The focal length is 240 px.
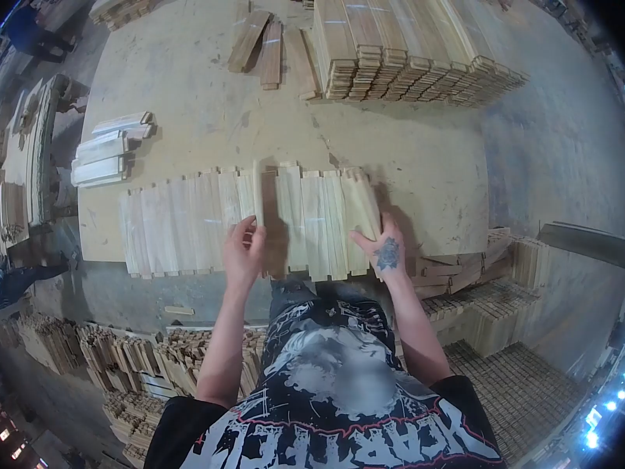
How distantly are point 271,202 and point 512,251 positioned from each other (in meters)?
1.507

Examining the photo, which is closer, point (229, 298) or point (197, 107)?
point (229, 298)

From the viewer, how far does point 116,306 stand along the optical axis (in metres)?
1.360

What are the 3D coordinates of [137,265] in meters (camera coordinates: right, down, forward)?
(-0.468, 0.080, 0.515)

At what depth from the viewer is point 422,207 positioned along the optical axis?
0.534 meters

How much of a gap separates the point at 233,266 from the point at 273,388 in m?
0.234

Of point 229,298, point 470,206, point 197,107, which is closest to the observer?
point 229,298

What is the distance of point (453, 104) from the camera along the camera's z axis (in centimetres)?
48.5

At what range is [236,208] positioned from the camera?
1.677ft

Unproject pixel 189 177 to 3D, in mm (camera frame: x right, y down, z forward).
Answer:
(-287, -135, 501)

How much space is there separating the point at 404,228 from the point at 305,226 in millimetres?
232

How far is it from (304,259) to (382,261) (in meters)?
0.179

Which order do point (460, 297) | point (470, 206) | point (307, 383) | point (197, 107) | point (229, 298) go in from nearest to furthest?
point (307, 383)
point (229, 298)
point (197, 107)
point (470, 206)
point (460, 297)

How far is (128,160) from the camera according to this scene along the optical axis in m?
0.484

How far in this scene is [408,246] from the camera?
545 millimetres

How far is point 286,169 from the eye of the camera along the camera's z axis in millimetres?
505

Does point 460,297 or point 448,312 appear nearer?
point 448,312

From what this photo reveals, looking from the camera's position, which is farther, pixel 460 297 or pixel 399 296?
pixel 460 297

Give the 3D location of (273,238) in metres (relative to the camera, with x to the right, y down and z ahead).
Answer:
(-0.086, 0.009, 0.524)

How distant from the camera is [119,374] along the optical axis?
121.7 cm

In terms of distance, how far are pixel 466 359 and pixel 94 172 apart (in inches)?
77.44

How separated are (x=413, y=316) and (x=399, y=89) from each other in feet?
1.529

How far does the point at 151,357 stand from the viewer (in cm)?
128.0
